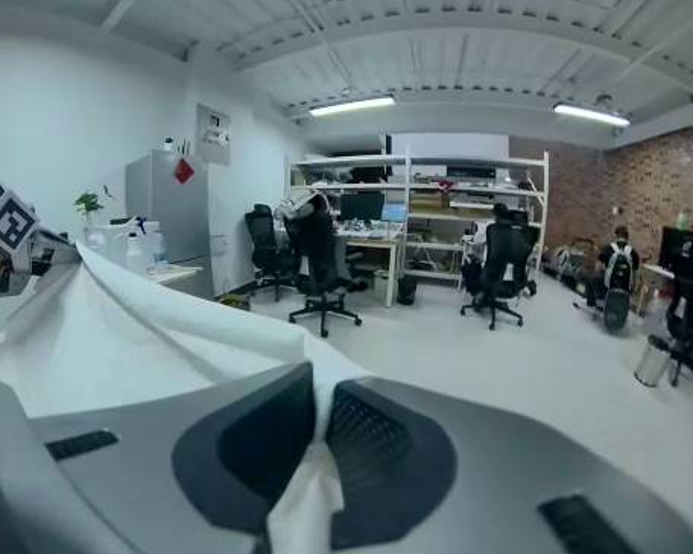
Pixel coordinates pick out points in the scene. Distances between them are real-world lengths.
1. Please give distance of the spot at pixel (362, 222) from the spot at pixel (473, 140).
roughly 4.20 m
2. Using depth, how far is the spot at pixel (286, 317) from the spot at pixel (433, 269)?
roughly 2.21 m
3. Compare the depth of the spot at pixel (433, 269) and the spot at pixel (154, 84). Which is farther?
the spot at pixel (433, 269)
4. distance from camera to the spot at pixel (286, 317)?
roughly 2.15 m
